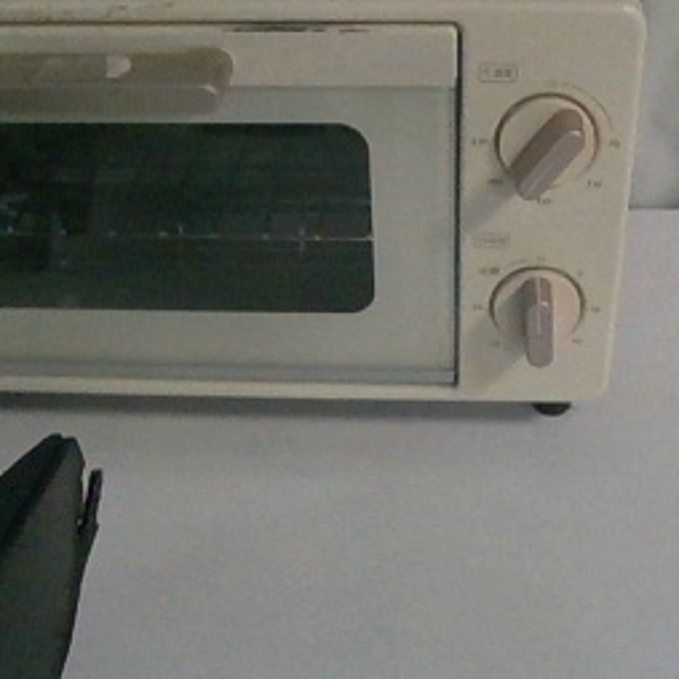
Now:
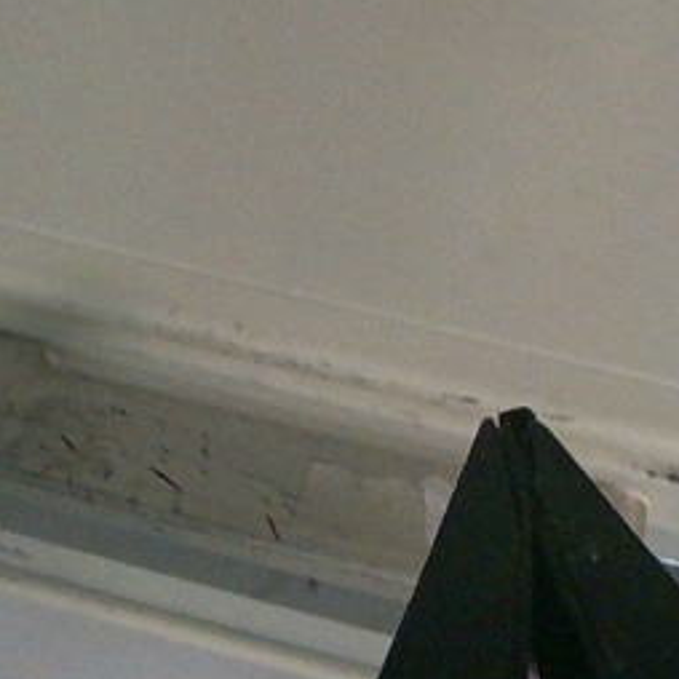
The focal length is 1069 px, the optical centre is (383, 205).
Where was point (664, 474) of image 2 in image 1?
[230, 28]
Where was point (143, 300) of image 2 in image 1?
out of view
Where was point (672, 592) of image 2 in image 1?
on the gripper
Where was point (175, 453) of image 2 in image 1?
out of view
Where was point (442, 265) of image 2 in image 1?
out of view
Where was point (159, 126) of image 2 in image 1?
out of view
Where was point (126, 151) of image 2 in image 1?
out of view
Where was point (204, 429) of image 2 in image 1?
out of view
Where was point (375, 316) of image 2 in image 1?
out of view
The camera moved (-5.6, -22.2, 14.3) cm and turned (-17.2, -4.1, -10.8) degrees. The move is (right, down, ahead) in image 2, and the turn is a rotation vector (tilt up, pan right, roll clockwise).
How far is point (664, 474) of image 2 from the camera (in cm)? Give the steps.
In image 1: (230, 28)
Lens distortion: small
With the camera's turn undone = (230, 28) rotated by (17.2, 4.1, 10.8) degrees = (367, -348)
Parallax in y = -348 − 474 = -822 px
Pixels from centre = -348 − 205 = -553 px
Depth = (focal length × move down − pixels from centre × move ahead) / parallax = (1069 × (-22.2) − (-553) × 14.3) / (-822) = (-23731.8 − (-7907.9)) / (-822) = -15823.9 / (-822) = 19.3 cm
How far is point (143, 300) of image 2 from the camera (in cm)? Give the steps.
In image 1: out of view, so can't triangulate
Estimated depth ≈ 19.8 cm
